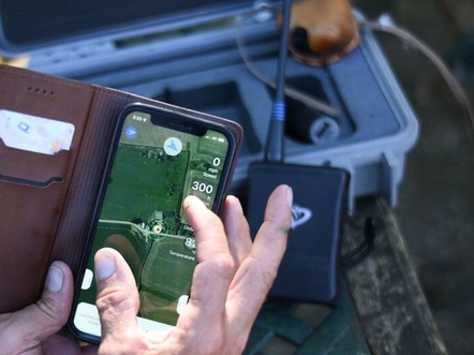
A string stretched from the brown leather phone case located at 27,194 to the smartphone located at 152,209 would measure 81 millimetres.
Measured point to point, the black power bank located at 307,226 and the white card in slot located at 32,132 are 201 millimetres apart.
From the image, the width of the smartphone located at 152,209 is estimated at 76 millimetres.
